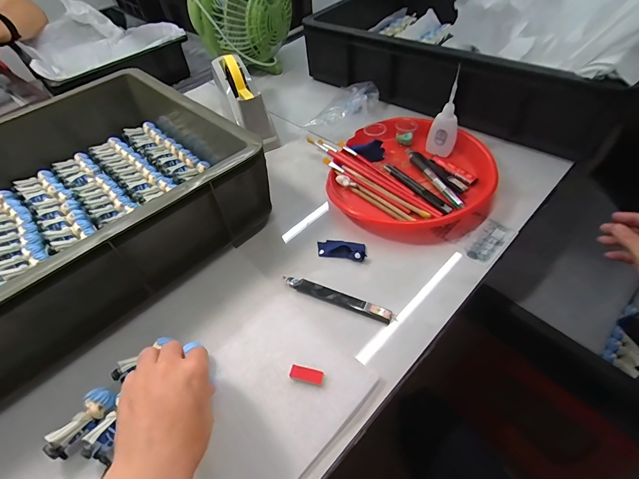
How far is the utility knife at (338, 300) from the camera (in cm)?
40.4
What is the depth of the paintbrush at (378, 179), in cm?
53.1
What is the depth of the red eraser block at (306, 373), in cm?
34.5
